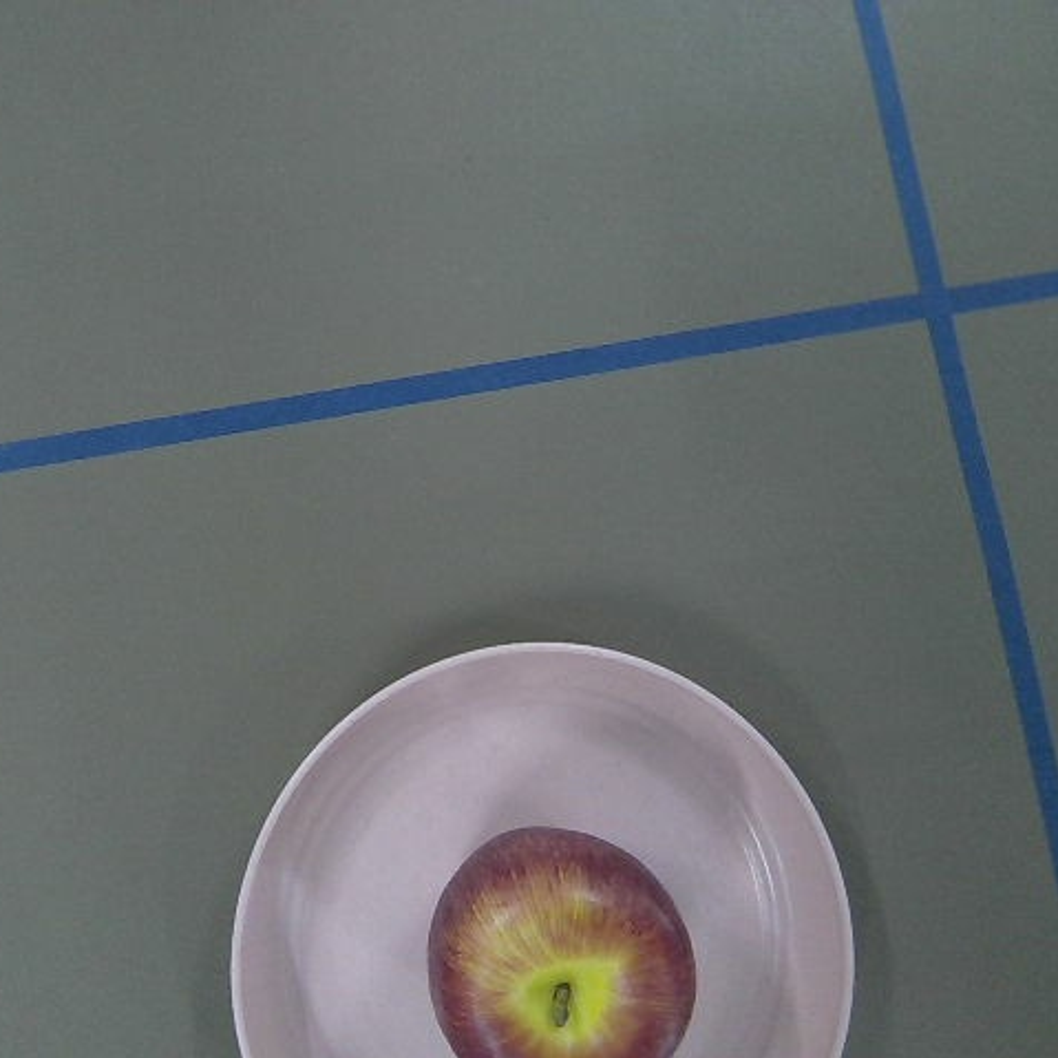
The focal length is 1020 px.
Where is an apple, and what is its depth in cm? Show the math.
Position in the image: (559, 948)
Endpoints: (429, 944), (690, 944)
Span in the image = 690 - 429 = 261 px
Actual span ~ 7.4 cm
Depth = focal length * actual span / span in the image = 1020 * 7.4 / 261 = 28.9 cm
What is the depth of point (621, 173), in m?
0.382
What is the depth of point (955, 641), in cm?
37.2
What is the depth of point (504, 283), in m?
0.375
